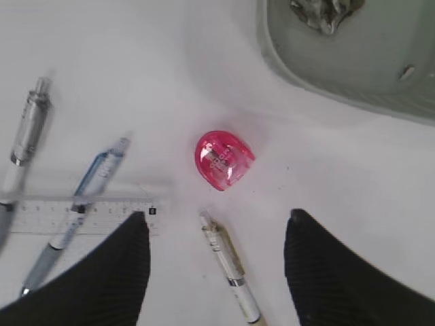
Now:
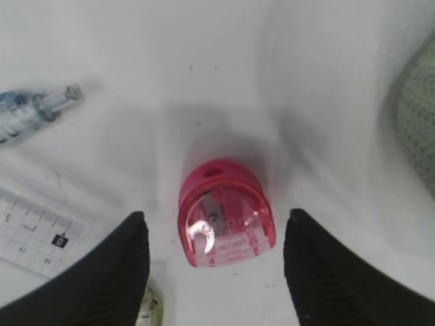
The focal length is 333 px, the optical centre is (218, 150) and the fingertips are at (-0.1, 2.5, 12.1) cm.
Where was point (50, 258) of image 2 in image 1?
[152, 222]
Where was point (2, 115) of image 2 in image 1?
[101, 163]
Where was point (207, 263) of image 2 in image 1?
[227, 185]
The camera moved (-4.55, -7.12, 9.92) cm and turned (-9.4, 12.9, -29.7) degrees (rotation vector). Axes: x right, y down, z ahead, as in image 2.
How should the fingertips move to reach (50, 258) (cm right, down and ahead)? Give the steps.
Match in image 1: (152, 222)
Lens distortion: small
With the camera's turn undone = (152, 222) rotated by (9.4, -12.9, 29.7) degrees = (58, 107)
Parallax in y = 107 - 258 = -151 px
Pixels from centre = 107 - 150 = -43 px
Depth = (focal length × move down - pixels from centre × move ahead) / parallax = (333 × (-7.12) - (-43) × 9.92) / (-151) = (-2370.96 - (-426.56)) / (-151) = -1944.4 / (-151) = 12.9 cm
Right of the camera = (x - centre x) × depth / focal length = (50 - 218) × 12.9 / 333 = -6.5 cm
Down from the camera = (y - centre y) × depth / focal length = (258 - 150) × 12.9 / 333 = 4.2 cm
Offset = (right, down, depth) - fingertips = (-6.5, 4.2, 12.9) - (-0.1, 2.5, 12.1) = (-6.4, 1.7, 0.8) cm
Is that point where the fingertips would close? no
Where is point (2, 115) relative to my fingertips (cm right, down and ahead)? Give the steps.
Match in image 1: (101, 163)
Lens distortion: small
With the camera's turn undone = (101, 163) rotated by (9.4, -12.9, 29.7) degrees = (33, 20)
Parallax in y = 20 - 115 = -95 px
Pixels from centre = 20 - 150 = -130 px
Depth = (focal length × move down - pixels from centre × move ahead) / parallax = (333 × (-7.12) - (-130) × 9.92) / (-95) = (-2370.96 - (-1289.6)) / (-95) = -1081.36 / (-95) = 11.4 cm
Right of the camera = (x - centre x) × depth / focal length = (2 - 218) × 11.4 / 333 = -7.4 cm
Down from the camera = (y - centre y) × depth / focal length = (115 - 150) × 11.4 / 333 = -1.2 cm
Offset = (right, down, depth) - fingertips = (-7.4, -1.2, 11.4) - (-0.1, 2.5, 12.1) = (-7.3, -3.7, -0.7) cm
Is that point where the fingertips would close? no
